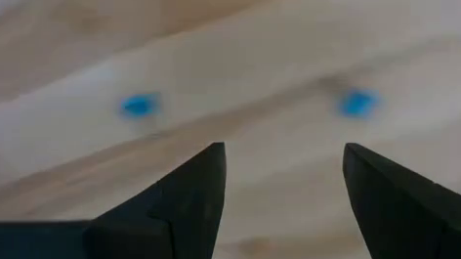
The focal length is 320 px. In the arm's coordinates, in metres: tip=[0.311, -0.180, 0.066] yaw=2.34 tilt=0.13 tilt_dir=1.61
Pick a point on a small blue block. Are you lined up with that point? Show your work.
Small blue block: at (358, 101)
Where the gripper would land: (265, 89)
Error right in the image ≈ 0.050 m
Error up in the image ≈ -0.008 m
Image right, in the arm's axes = (cos(yaw), sin(yaw)) = (cos(2.34), sin(2.34)) = (-0.696, 0.718)
Image up, in the arm's axes = (-sin(yaw), cos(yaw)) = (-0.718, -0.696)
Move = error right × image right + error up × image up = 0.050 × (-0.696, 0.718) + (-0.008) × (-0.718, -0.696) = (-0.029, 0.041) m
Goal = tip + move = (0.311, -0.180) + (-0.029, 0.041) = (0.282, -0.139) m
Distance to move = √((-0.029)² + 0.041²) = 0.050 m
Lined up (within 0.02 m)? 0.050 ≥ 0.02, so no
